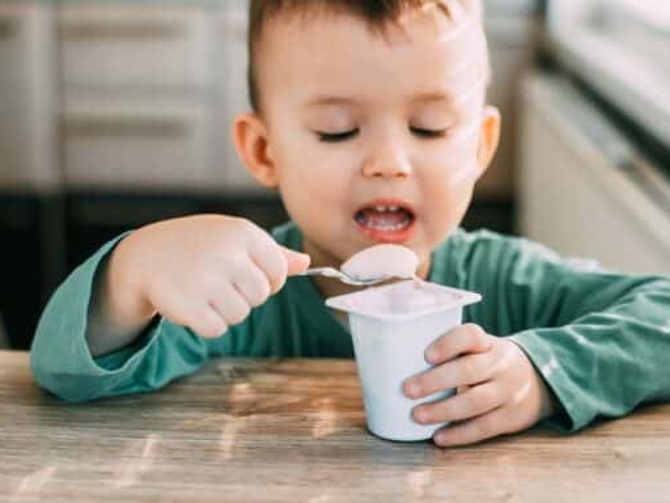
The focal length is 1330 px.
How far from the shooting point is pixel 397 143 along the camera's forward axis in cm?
100

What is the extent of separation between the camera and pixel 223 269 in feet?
2.68

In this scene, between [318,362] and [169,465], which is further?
[318,362]

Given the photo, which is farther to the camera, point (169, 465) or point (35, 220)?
point (35, 220)

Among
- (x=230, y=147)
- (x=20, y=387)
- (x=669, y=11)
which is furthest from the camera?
(x=230, y=147)

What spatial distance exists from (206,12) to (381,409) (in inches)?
127

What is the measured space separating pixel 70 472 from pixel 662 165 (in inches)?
57.5

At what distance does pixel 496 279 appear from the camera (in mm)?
1205

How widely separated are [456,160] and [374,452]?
32 centimetres

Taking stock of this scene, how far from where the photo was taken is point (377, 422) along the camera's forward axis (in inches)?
32.7

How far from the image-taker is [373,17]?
1.01m

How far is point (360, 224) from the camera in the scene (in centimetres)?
105

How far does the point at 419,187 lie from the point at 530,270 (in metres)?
0.21

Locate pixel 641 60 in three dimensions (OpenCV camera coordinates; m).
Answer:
(0.62, -0.38, 2.65)

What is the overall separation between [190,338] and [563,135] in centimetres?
169

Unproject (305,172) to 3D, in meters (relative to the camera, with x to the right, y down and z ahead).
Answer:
(-0.02, -0.06, 1.06)

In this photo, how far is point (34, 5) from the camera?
3952 millimetres

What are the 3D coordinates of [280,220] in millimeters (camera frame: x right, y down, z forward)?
(-163, -92, 3994)

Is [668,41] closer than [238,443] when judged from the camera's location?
No

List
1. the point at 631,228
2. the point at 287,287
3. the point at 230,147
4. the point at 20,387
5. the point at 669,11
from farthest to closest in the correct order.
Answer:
the point at 230,147 → the point at 669,11 → the point at 631,228 → the point at 287,287 → the point at 20,387

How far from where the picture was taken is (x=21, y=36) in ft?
13.1

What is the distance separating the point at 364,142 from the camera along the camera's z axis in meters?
1.00

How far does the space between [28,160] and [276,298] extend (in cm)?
303
